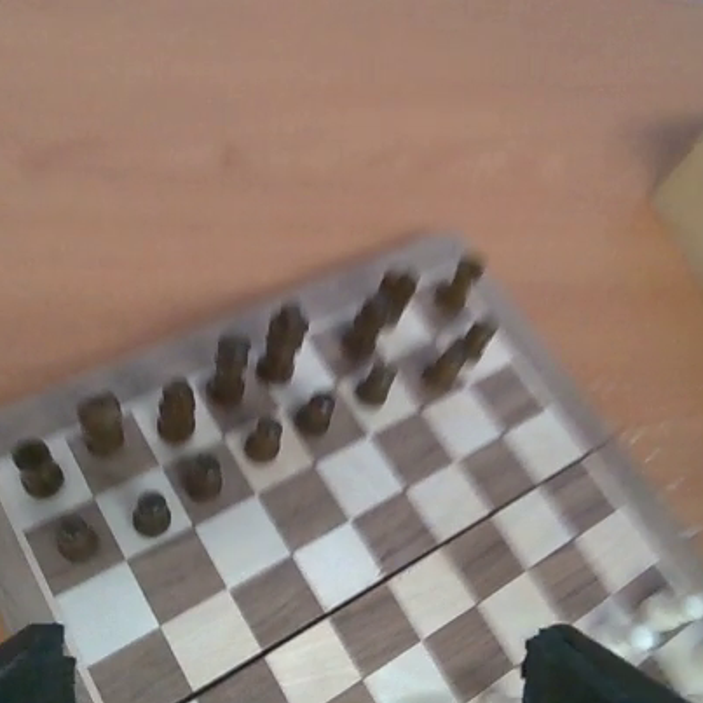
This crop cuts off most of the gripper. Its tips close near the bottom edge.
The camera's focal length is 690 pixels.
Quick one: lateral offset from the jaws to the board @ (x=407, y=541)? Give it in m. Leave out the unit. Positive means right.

+0.048

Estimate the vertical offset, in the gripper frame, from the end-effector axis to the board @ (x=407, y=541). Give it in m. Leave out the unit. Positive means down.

+0.102

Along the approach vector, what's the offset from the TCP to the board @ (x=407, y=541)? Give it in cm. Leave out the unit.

17.9

